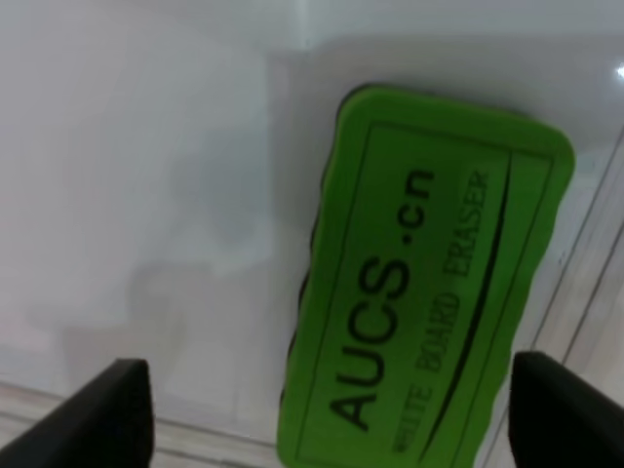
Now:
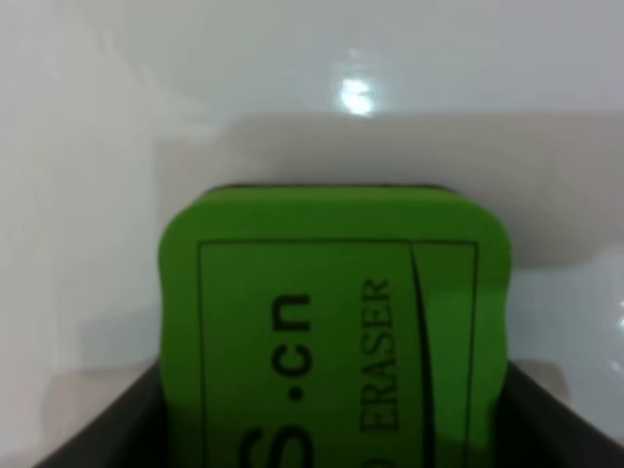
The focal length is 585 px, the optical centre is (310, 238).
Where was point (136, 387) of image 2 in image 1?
on the gripper
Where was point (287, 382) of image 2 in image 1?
moved
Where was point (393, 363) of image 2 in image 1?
moved
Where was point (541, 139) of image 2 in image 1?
out of view
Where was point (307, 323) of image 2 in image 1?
moved
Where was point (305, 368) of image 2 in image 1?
moved
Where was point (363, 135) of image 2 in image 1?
out of view
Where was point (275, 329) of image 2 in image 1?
moved
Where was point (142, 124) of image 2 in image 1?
out of view
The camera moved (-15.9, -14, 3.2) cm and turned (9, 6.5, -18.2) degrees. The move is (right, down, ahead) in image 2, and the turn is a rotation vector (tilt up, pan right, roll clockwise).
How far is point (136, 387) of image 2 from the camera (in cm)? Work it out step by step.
Match in image 1: it moves with the camera, so can't triangulate
Depth by eye ≈ 10.3 cm
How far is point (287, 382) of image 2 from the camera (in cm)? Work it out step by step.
Match in image 1: it moved, so can't triangulate
Depth by eye ≈ 9.6 cm
